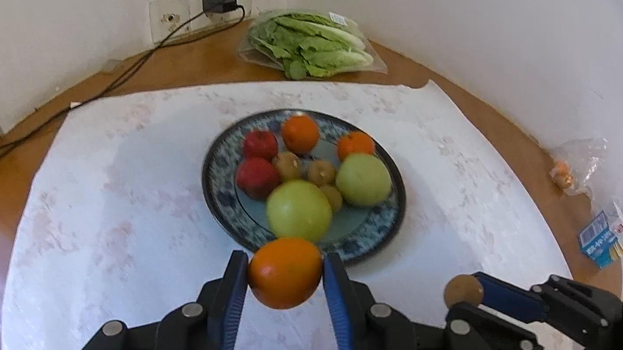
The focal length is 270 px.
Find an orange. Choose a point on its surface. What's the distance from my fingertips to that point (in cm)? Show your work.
Where the fingertips would meet: at (283, 260), depth ~ 13.1 cm
Orange: at (284, 273), depth ~ 10.8 cm
Forward = object depth - fingertip depth = 10.8 - 13.1 = -2.3 cm
Right of the fingertips ~ 0.0 cm
Down from the fingertips ~ 0.0 cm
Total distance = sqrt(forward**2 + right**2 + down**2) = sqrt((-2.3)**2 + 0.0**2 + 0.0**2) = 2.3 cm
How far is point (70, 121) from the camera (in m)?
0.27
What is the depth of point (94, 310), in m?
0.14
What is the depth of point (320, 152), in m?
0.26
